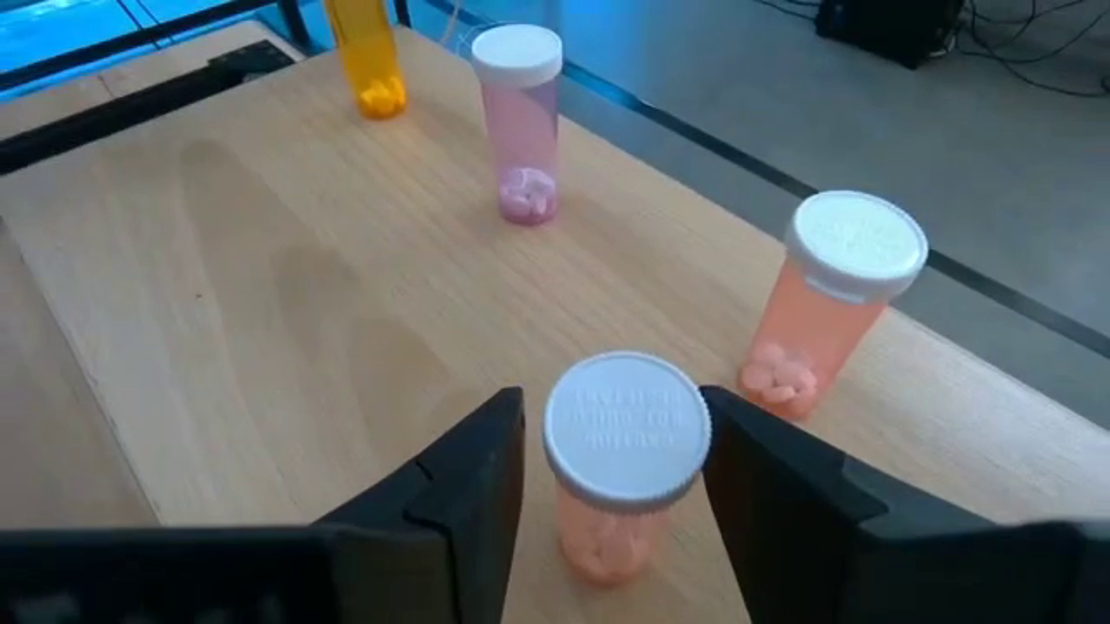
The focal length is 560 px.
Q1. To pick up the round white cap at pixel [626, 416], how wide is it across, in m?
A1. 0.025 m

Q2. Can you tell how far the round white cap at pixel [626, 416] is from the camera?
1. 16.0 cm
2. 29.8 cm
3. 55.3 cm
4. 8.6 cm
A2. 4

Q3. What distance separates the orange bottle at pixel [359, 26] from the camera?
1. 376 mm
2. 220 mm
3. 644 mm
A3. 2

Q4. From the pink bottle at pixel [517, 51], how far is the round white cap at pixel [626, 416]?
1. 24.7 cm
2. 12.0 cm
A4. 2

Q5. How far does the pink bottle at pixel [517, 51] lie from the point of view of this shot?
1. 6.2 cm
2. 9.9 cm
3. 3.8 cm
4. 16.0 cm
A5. 4

